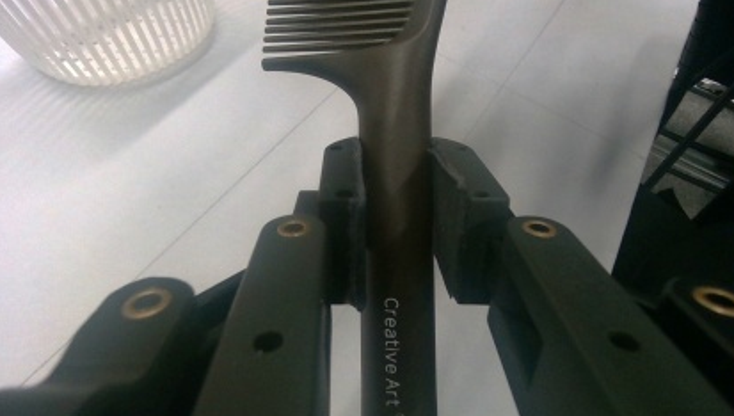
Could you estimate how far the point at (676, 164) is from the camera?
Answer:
The camera is 1.124 m from the point at (676, 164).
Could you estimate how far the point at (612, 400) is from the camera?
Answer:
The camera is 0.045 m from the point at (612, 400).
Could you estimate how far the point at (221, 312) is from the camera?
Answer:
The camera is 0.073 m from the point at (221, 312).
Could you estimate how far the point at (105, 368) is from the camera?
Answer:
The camera is 0.050 m from the point at (105, 368).
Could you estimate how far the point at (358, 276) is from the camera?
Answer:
The camera is 0.083 m from the point at (358, 276).
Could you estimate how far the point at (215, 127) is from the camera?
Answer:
The camera is 0.239 m from the point at (215, 127).
